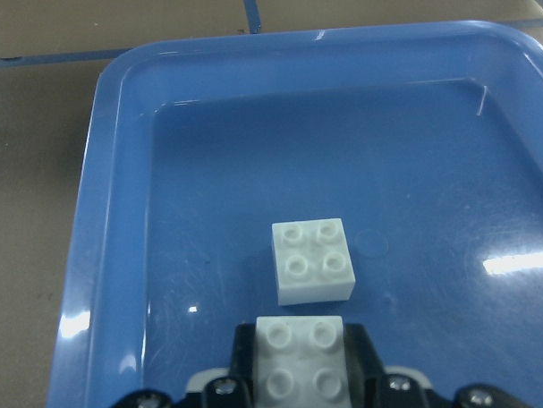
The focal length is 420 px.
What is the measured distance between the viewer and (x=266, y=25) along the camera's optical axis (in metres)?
0.32

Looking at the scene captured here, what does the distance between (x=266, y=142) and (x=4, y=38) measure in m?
0.22

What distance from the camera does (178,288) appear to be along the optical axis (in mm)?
192

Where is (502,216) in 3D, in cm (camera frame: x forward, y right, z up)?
(21.6, 12.0, -0.6)

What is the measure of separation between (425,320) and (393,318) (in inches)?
0.55

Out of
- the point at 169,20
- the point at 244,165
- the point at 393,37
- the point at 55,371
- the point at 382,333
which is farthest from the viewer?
the point at 169,20

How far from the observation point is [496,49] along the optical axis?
10.35 inches

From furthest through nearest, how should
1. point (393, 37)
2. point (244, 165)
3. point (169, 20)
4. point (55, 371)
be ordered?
point (169, 20), point (393, 37), point (244, 165), point (55, 371)

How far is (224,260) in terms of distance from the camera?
201 millimetres

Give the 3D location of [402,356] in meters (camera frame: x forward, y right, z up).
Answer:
(0.175, 0.055, -0.064)

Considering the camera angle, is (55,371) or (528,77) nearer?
(55,371)

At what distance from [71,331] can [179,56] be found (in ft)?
0.54

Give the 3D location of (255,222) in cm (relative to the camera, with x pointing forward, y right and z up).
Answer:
(21.3, -0.8, -0.9)

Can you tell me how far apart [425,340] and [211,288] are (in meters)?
0.10

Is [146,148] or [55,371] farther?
[146,148]

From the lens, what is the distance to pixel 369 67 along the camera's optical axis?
0.27m

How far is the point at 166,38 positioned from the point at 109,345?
9.12 inches

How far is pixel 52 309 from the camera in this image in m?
0.19

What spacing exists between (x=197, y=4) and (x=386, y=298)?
27.4 cm

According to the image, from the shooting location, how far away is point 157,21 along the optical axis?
1.050 ft

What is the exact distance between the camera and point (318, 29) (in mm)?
314

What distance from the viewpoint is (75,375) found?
5.57 inches
